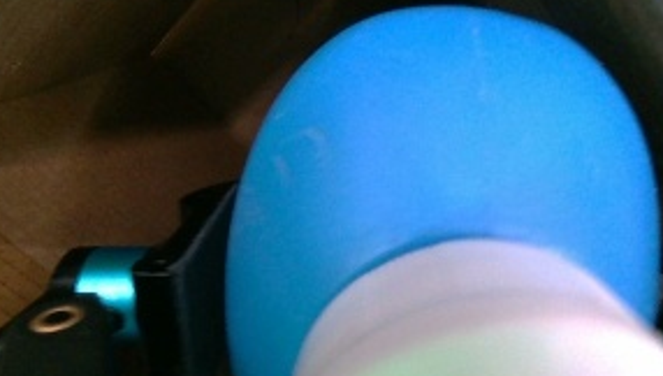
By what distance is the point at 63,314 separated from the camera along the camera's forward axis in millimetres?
70

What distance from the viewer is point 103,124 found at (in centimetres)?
13.8

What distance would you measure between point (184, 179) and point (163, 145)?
0.047 ft

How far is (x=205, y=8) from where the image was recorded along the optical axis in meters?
0.20

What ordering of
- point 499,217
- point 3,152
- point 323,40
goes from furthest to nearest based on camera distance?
point 323,40, point 3,152, point 499,217

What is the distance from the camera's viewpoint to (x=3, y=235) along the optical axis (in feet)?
0.28

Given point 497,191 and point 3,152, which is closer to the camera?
point 497,191

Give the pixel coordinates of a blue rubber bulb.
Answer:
(446, 147)

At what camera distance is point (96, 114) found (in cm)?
13.8

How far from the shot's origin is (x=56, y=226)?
0.10 meters

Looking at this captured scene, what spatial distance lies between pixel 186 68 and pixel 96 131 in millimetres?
85

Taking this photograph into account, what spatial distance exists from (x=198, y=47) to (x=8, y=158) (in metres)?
0.12

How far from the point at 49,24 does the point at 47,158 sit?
0.092ft

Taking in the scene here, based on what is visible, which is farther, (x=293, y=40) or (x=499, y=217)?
(x=293, y=40)

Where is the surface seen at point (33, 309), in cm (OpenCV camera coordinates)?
(-4.1, 1.7, 7.0)

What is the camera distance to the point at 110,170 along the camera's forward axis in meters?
0.12

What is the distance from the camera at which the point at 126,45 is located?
164 mm

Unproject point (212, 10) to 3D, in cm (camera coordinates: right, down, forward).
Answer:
(-4.7, -7.0, 20.3)
